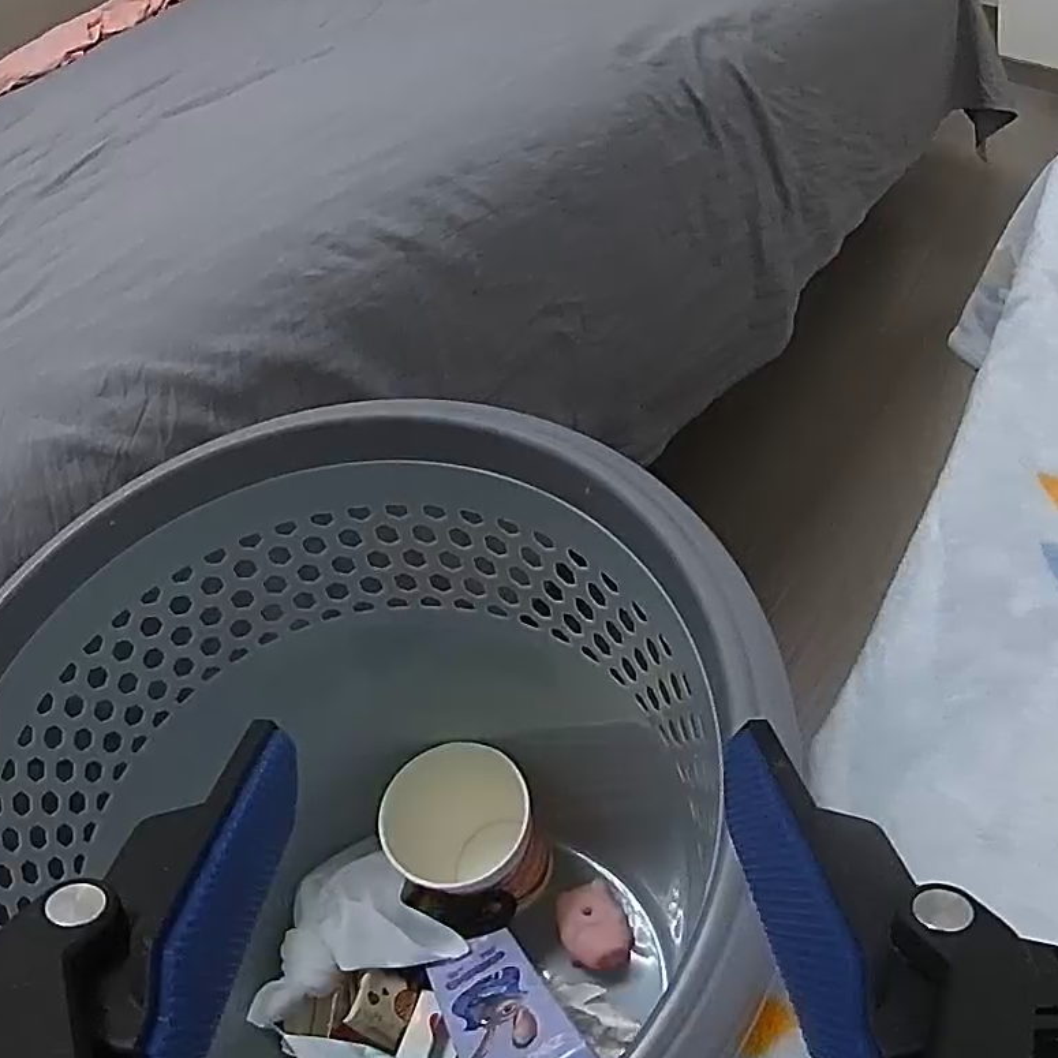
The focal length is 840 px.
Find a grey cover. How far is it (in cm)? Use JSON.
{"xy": [437, 161], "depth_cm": 42.4}
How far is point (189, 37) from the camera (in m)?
1.021
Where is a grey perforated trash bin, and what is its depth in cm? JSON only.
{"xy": [397, 436], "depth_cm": 27.4}
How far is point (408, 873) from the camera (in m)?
0.355
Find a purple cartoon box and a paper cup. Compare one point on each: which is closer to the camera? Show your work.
Purple cartoon box: pixel (520, 1035), depth ≈ 26.1 cm
Paper cup: pixel (459, 817), depth ≈ 37.1 cm
Comparison: 26.1 < 37.1
Closer: purple cartoon box
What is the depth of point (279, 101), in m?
0.548
